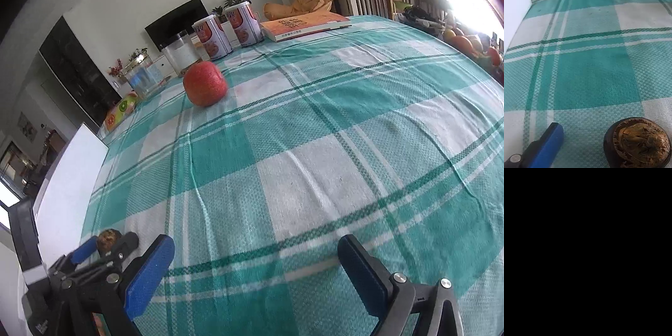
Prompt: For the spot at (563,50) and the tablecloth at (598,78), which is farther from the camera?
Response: The spot at (563,50) is further away.

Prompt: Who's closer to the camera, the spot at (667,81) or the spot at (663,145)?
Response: The spot at (663,145) is in front.

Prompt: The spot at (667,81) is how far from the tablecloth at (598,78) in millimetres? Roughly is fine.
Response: approx 62 mm

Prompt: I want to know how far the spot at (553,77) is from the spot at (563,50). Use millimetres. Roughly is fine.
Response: Just about 40 mm.

